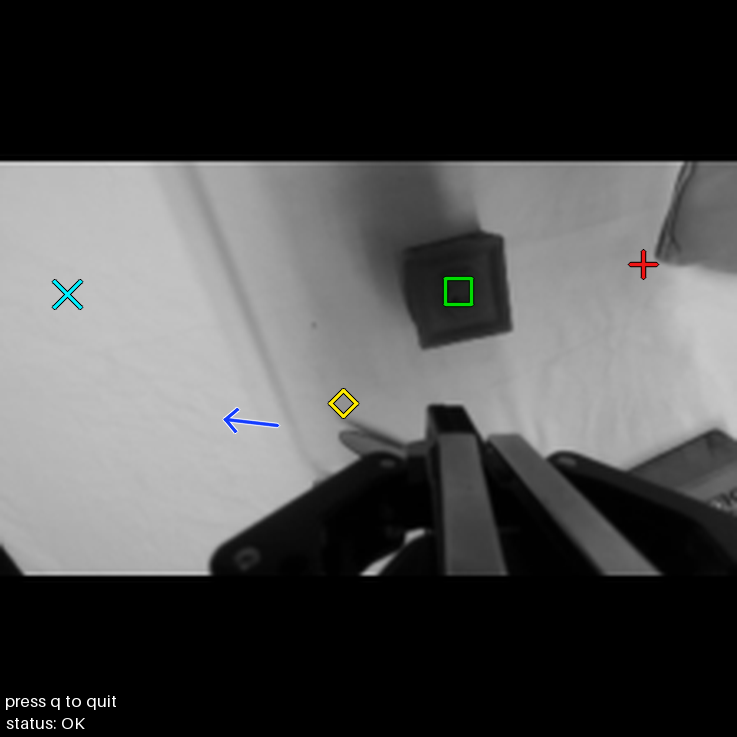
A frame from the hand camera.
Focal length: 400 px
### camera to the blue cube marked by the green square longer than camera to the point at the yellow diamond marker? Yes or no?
no

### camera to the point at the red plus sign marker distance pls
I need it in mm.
approx. 267 millimeters

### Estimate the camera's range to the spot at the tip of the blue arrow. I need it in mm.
approx. 318 millimeters

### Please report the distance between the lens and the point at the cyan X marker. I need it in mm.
approx. 286 millimeters

